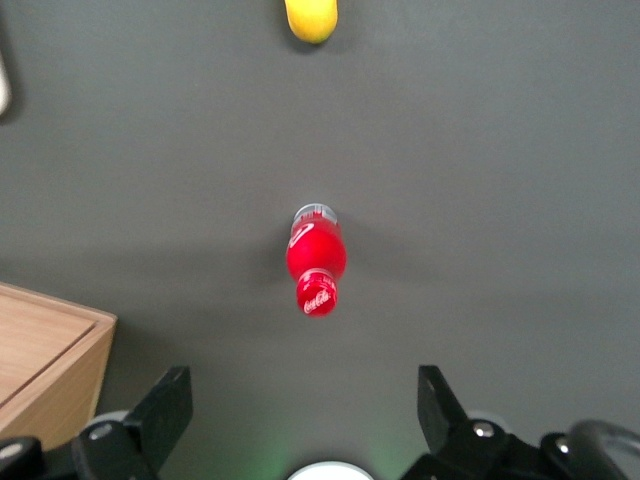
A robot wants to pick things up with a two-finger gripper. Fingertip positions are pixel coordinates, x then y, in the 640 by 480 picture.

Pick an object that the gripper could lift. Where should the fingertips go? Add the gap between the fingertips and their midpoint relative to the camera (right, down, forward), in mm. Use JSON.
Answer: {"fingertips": [[270, 265], [363, 281]], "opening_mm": 70, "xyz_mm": [-5, 24, 283]}

